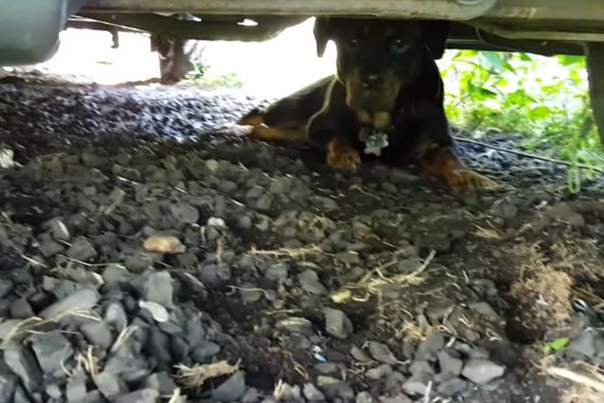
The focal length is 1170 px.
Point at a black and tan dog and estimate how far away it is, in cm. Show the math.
Location: (374, 100)
Endpoints: (241, 118), (441, 107)
Size in the image = √((441 − 241)² + (118 − 107)²) = 200 px
Actual size ≈ 45.3 cm
Distance from the camera = focal length × actual size / size in the image = 1170 × 45.3 / 200 = 265.0 cm
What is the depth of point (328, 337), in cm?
162.1
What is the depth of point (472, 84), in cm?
341.0
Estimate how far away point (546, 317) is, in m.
1.667
